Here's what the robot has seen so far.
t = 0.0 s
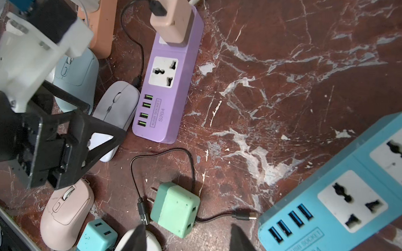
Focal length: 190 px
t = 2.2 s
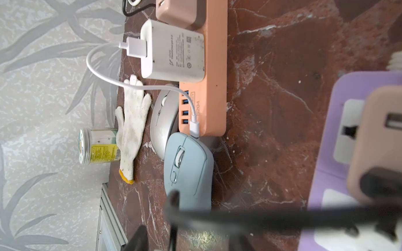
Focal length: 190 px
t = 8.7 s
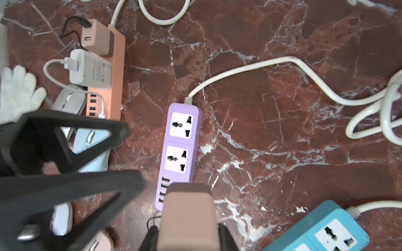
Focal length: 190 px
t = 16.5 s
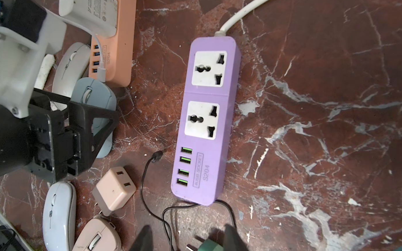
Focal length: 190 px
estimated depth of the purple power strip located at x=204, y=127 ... 7.8 inches
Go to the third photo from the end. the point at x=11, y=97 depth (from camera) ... 15.9 inches
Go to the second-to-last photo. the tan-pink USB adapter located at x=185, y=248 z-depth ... 3.0 inches
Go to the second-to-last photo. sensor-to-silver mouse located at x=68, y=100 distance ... 13.6 inches
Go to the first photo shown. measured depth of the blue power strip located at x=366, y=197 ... 6.5 inches
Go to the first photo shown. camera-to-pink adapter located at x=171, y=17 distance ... 7.4 inches
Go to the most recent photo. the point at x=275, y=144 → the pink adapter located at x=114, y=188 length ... 7.7 inches
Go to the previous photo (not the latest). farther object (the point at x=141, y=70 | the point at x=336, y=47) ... The point at x=141, y=70
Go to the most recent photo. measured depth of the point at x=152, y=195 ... 9.9 inches
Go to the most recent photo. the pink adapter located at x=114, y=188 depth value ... 9.5 inches
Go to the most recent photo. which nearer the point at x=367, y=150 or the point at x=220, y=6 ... The point at x=367, y=150
